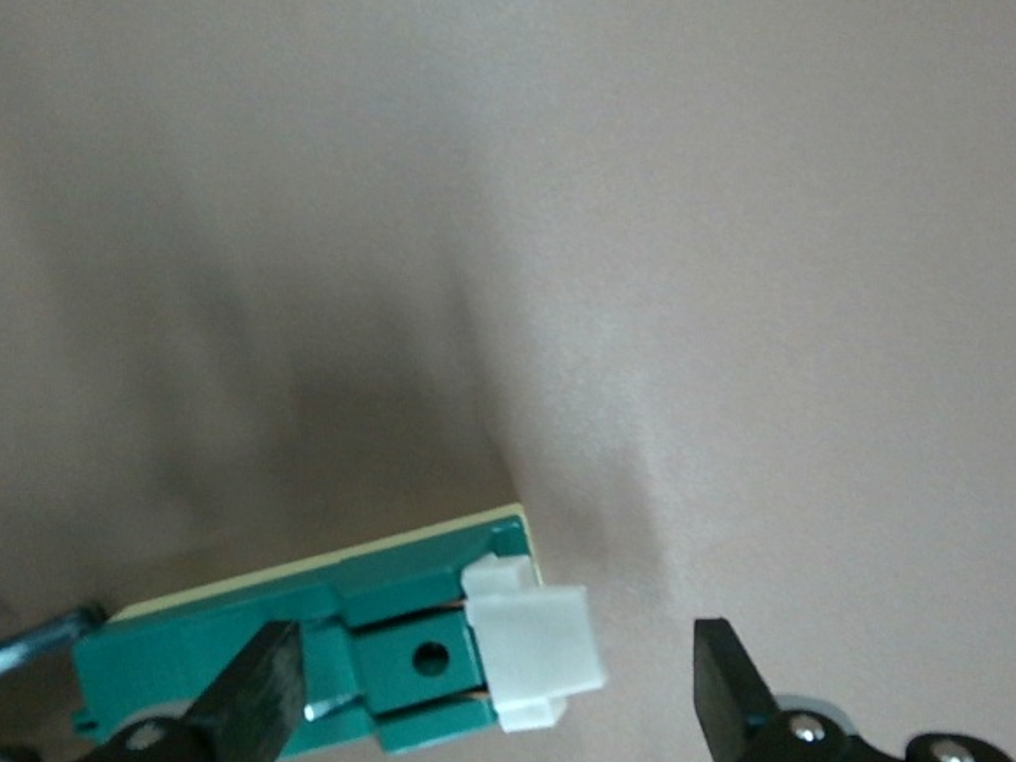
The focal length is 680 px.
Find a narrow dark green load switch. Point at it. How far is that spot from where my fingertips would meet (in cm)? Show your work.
Where the fingertips would meet: at (498, 644), depth ≈ 16.4 cm
Narrow dark green load switch: at (439, 639), depth ≈ 16.1 cm
Forward = object depth - fingertip depth = 16.1 - 16.4 = -0.3 cm
Right of the fingertips ≈ -1.4 cm
Down from the fingertips ≈ -0.2 cm
Straight-line distance = sqrt(forward^2 + right^2 + down^2) = sqrt((-0.3)^2 + (-1.4)^2 + (-0.2)^2) = 1.4 cm
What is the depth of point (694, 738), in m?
0.22
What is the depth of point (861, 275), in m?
0.22
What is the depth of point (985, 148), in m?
0.22
